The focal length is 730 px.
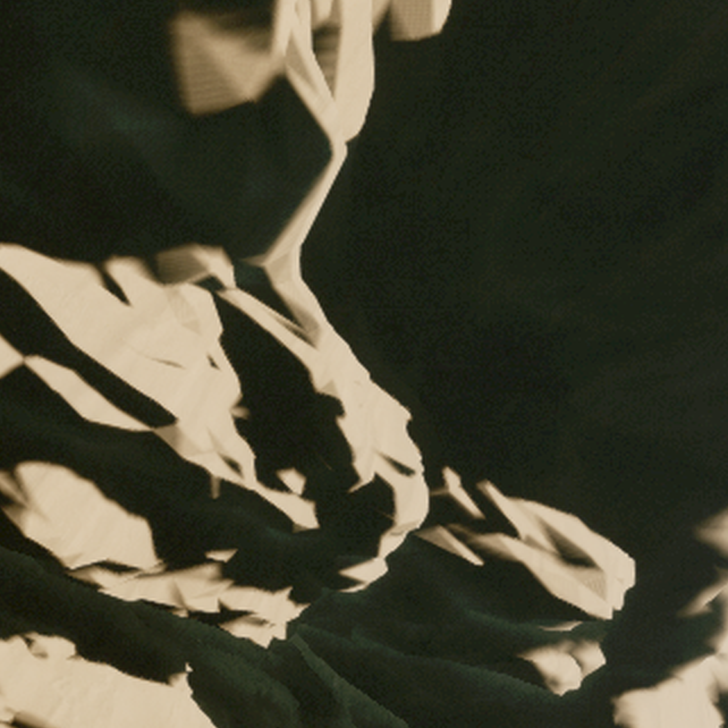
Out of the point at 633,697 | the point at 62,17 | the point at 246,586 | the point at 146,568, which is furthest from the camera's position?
the point at 633,697

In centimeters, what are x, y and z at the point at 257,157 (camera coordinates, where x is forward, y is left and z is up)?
(1041, 145, 286)

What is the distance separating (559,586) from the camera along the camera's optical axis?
18.8m

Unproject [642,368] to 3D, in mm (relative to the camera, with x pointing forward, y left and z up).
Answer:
(21508, -8522, -180)

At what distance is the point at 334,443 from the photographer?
14.4m

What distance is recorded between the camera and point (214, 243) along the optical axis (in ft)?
39.6

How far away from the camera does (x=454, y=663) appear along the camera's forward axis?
24987 millimetres

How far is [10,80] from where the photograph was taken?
850 centimetres

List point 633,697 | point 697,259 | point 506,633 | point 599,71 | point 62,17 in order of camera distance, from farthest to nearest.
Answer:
1. point 633,697
2. point 506,633
3. point 697,259
4. point 599,71
5. point 62,17

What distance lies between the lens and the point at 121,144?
10.0 m

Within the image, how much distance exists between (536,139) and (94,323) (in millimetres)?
12678

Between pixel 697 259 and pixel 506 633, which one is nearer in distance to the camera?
pixel 697 259

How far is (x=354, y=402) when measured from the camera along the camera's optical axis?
14.6 metres

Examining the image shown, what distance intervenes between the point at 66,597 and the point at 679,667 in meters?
21.4

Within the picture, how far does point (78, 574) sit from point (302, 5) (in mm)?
9946

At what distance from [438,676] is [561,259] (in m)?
15.2

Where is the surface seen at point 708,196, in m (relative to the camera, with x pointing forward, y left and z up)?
(19.22, -9.35, 4.48)

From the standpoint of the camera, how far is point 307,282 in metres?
15.6

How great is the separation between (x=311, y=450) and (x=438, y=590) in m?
9.50

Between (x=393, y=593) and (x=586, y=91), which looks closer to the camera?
(x=586, y=91)

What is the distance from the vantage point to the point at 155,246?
11.6 metres

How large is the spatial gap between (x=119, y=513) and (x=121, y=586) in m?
1.91

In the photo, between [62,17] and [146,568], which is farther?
[146,568]
